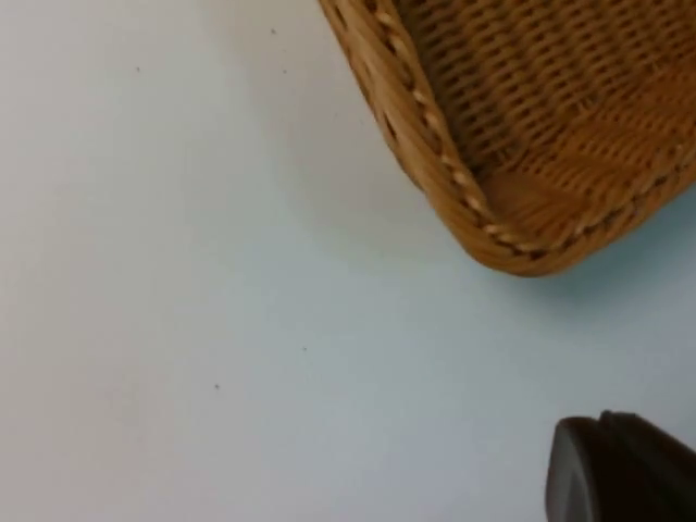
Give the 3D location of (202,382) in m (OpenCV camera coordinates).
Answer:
(-0.055, 0.040, 0.247)

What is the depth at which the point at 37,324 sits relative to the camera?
228 millimetres

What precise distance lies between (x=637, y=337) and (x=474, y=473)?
0.349ft

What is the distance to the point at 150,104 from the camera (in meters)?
0.246

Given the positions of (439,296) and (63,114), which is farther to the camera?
(439,296)

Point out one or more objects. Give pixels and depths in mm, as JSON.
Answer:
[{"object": "basket", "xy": [511, 143], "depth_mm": 291}]

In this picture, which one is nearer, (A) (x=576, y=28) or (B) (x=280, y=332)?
(B) (x=280, y=332)

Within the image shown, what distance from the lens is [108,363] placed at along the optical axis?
0.236 meters

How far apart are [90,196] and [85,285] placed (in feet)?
0.103

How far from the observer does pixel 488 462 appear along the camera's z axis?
29.0 centimetres

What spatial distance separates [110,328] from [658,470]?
0.190m

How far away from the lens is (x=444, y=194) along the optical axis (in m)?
0.219

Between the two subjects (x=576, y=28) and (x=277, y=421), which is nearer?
(x=277, y=421)

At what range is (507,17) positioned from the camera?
0.959ft

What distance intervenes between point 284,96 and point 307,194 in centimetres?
3.9

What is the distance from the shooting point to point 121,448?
0.775 feet

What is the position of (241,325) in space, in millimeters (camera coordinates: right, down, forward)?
(-42, 20, 254)

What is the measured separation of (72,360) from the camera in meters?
0.232
